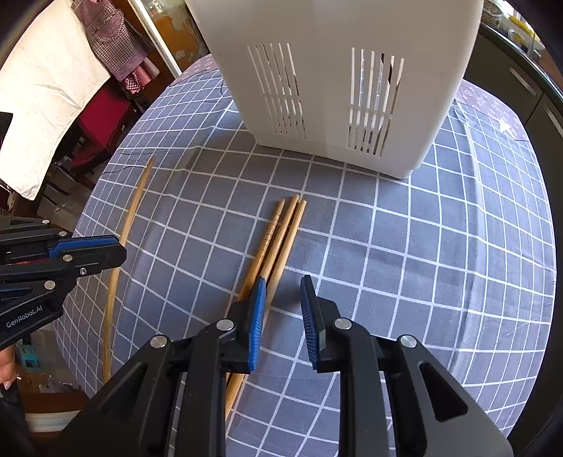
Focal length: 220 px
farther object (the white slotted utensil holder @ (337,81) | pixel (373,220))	Pixel (373,220).
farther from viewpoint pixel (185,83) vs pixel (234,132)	Pixel (185,83).
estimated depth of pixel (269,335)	0.124 m.
